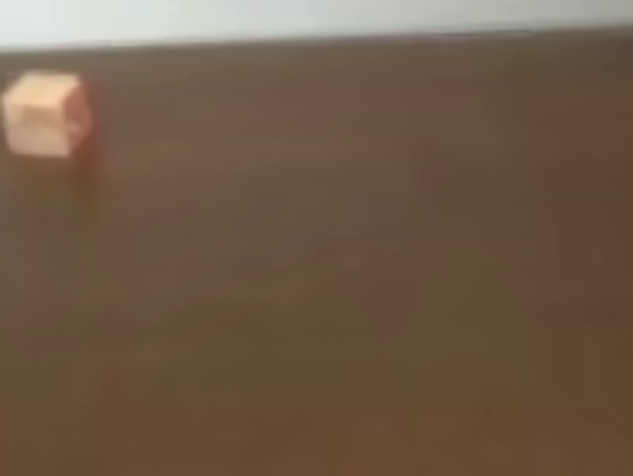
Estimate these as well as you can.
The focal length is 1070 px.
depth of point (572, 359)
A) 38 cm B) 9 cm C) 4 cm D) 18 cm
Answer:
A)
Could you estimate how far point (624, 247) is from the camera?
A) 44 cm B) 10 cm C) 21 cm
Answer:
A)
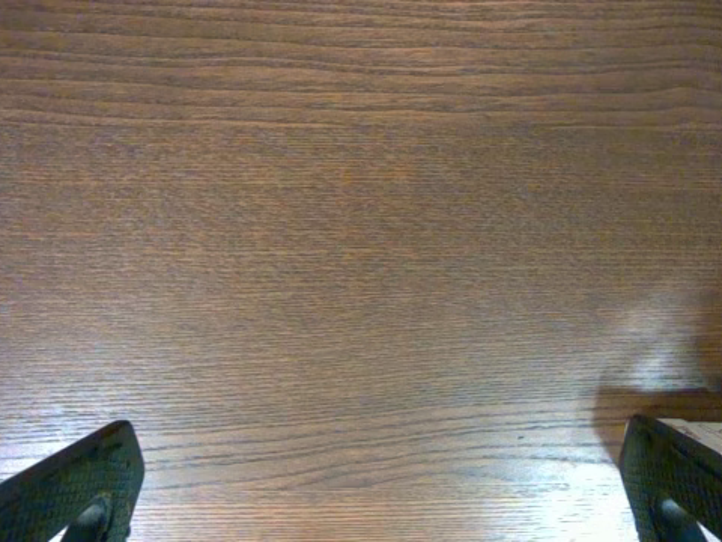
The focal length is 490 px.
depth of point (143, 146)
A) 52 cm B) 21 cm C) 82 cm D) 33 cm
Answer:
B)
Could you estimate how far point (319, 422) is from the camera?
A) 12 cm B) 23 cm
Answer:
B)
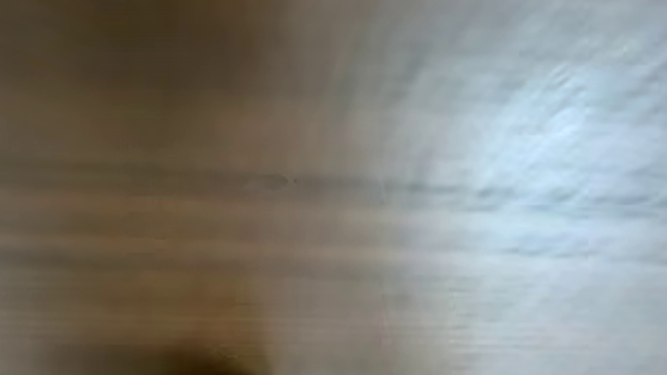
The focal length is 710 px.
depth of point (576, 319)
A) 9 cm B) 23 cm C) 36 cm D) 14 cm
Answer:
D)
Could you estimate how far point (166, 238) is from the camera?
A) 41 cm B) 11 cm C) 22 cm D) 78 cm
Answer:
B)
